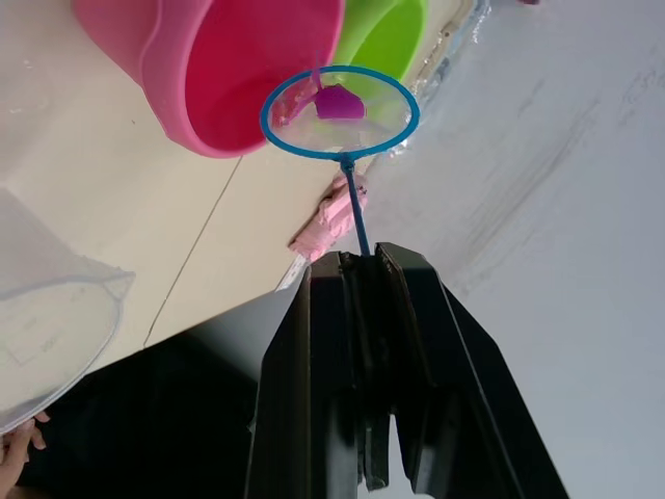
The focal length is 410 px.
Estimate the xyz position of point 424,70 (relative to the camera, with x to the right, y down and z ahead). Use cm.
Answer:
(14.4, -27.5, 63.9)

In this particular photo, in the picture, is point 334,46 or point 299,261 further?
point 299,261

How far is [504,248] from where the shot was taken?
72.8 centimetres

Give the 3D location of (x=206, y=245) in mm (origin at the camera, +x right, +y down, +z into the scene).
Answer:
(-138, 0, 444)

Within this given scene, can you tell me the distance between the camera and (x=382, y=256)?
0.272 feet

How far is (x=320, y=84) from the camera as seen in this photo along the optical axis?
20.9 cm

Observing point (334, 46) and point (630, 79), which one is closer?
point (334, 46)

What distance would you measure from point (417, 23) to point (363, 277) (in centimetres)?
24.7

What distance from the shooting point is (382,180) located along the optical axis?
0.785 metres

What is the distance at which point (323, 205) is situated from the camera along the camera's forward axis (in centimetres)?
65.8

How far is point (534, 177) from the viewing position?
69.6 cm

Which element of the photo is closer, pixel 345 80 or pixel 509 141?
pixel 345 80

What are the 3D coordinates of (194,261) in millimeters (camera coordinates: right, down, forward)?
(-151, 17, 447)

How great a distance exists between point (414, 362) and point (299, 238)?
0.632m

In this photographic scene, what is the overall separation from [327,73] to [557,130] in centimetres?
60.7

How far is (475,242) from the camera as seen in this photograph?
74.5 centimetres

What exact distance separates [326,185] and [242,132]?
46.0 cm

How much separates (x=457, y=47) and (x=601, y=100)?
24.4 cm

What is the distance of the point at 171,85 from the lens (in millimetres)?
141

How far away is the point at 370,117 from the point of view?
20.0cm

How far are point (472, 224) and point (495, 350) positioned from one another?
71.7 cm
